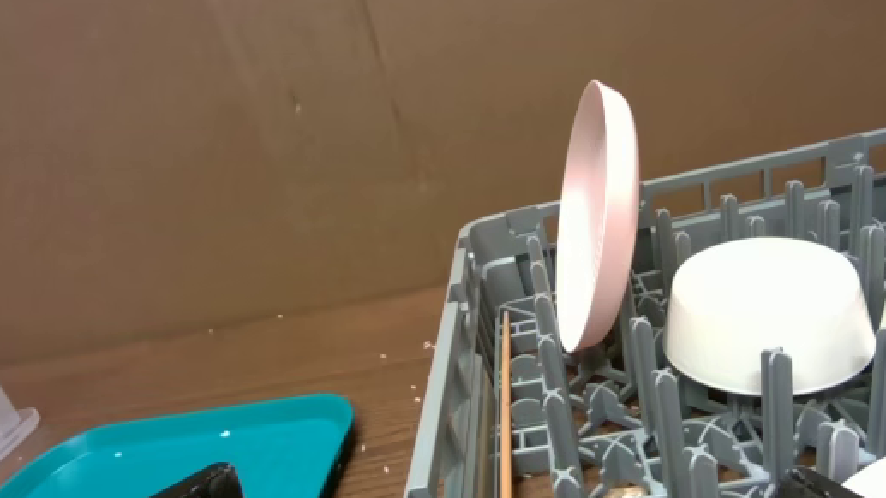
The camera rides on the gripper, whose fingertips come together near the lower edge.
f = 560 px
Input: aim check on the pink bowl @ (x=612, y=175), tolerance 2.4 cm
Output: no
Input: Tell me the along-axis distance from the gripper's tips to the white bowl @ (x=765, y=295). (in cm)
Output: 19.5
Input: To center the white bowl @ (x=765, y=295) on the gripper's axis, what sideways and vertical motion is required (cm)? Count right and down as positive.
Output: (13.5, 5.1)
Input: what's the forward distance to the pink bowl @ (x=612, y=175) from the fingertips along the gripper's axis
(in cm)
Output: 22.7
